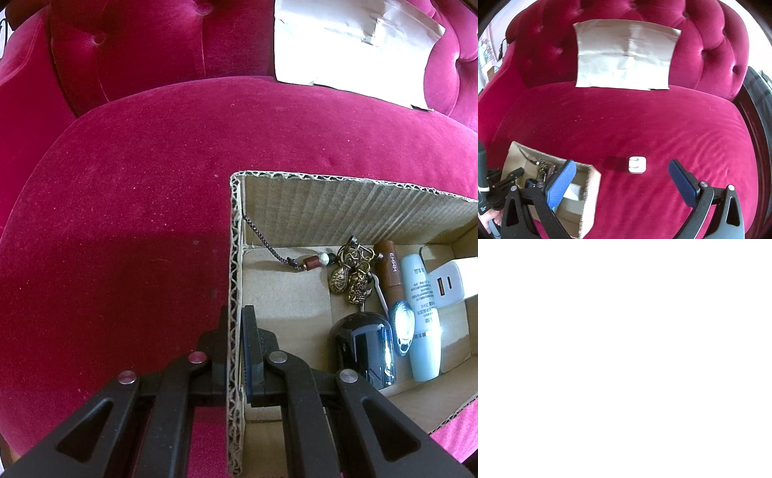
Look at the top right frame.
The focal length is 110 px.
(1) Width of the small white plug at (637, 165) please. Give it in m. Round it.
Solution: Around 0.03 m across.
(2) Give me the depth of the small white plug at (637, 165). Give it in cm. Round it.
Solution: Approximately 18 cm.
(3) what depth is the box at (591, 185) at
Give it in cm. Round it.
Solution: About 14 cm.
